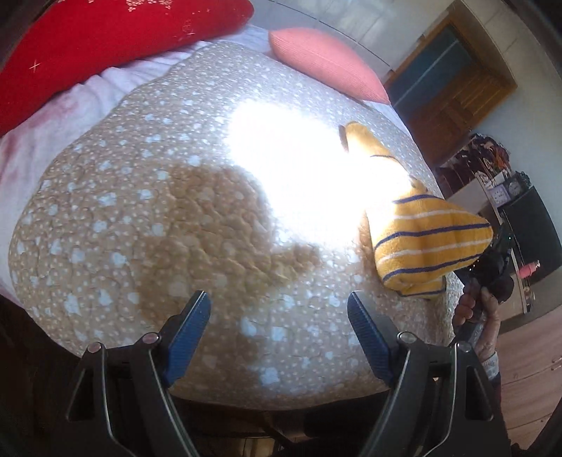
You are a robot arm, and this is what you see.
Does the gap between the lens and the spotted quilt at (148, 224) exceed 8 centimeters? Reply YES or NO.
YES

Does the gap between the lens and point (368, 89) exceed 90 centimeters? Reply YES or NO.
NO

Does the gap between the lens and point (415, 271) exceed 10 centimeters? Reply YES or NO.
YES

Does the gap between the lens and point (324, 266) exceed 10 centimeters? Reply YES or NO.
YES

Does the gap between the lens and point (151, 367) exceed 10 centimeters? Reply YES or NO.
NO

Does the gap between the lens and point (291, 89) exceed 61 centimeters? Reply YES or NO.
NO

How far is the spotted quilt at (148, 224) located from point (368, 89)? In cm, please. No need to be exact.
67

